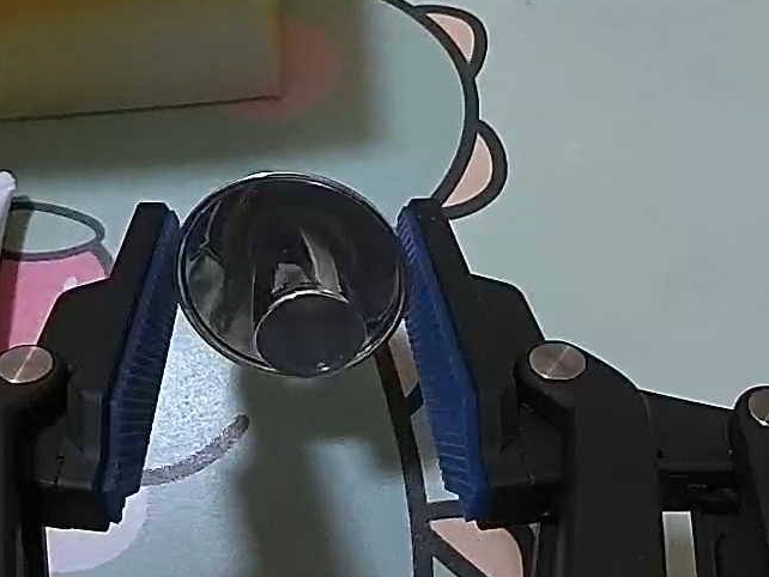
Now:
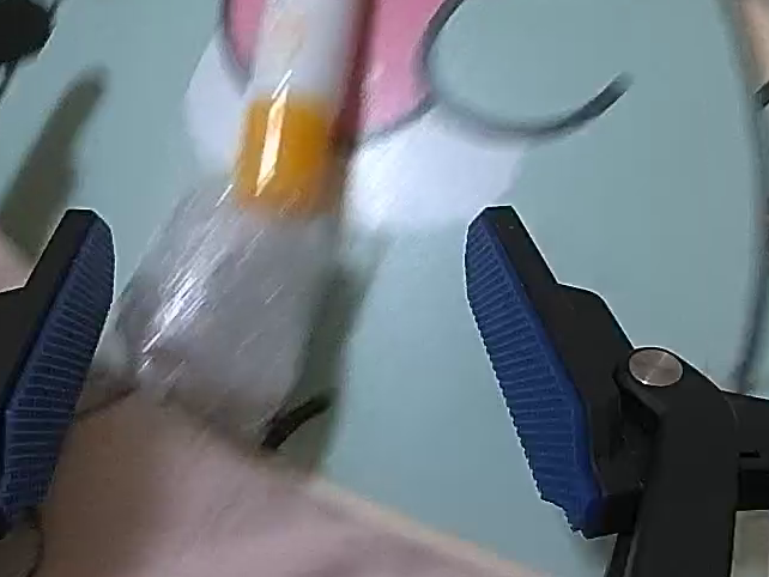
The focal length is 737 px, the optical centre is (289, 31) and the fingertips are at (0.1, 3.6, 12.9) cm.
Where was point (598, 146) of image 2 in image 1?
[226, 486]
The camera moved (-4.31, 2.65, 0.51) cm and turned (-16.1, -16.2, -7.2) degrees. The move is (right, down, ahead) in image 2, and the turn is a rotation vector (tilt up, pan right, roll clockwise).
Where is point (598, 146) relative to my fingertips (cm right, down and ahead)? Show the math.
Same point in image 1: (226, 486)
Lens distortion: too large to triangulate
Depth ~ 13.3 cm
Right of the camera ~ 6.0 cm
Down from the camera ~ 2.2 cm
Offset = (right, down, depth) - fingertips = (6.0, 2.2, 13.3) - (0.1, 3.6, 12.9) = (5.9, -1.4, 0.4) cm
Between the fingers? no
